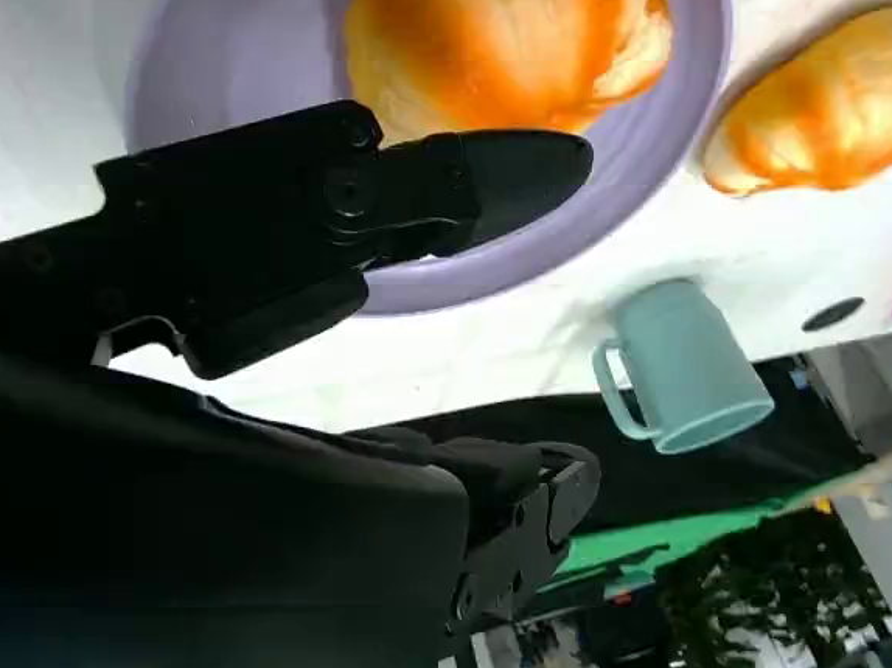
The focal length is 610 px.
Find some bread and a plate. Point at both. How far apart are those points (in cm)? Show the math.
Bread: pixel (505, 41), depth ≈ 15.1 cm
Plate: pixel (669, 165), depth ≈ 24.8 cm
Gap in the image plane ≈ 7.0 cm
Depth gap = 24.8 - 15.1 = 9.7 cm
Distance = sqrt(gap in the image plane^2 + depth gap^2) = sqrt(7.0^2 + 9.7^2) = 12.0 cm
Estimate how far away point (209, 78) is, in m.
0.177
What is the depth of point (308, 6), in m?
0.171
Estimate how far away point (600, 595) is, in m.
1.361
